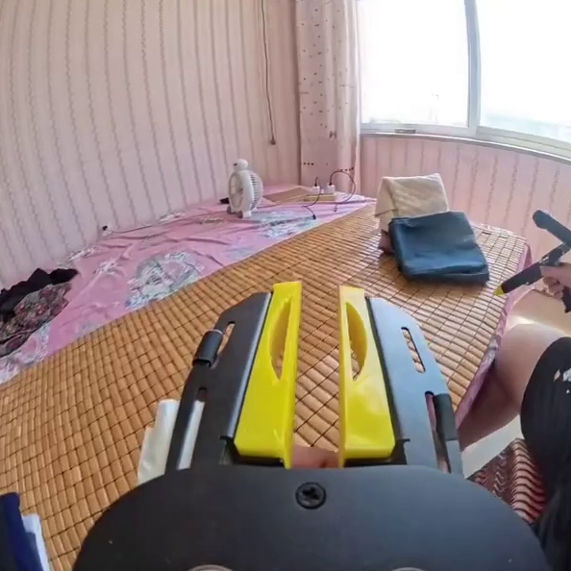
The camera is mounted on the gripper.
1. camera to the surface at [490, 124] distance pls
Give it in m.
1.129
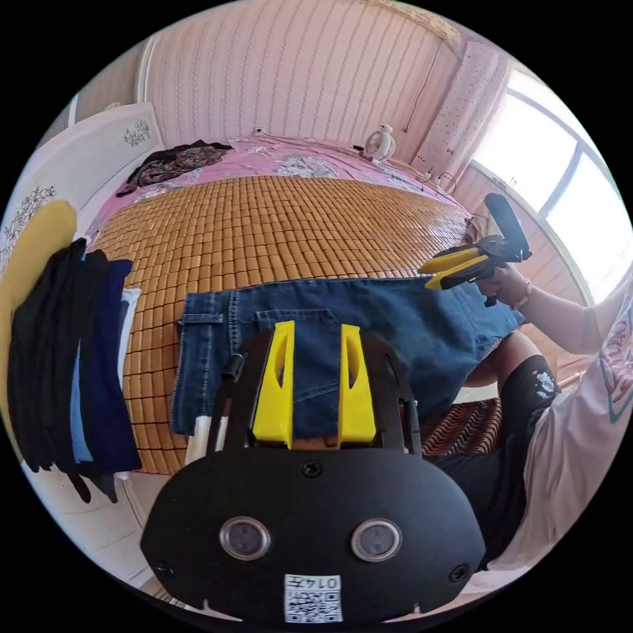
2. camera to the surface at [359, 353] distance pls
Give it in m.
0.095
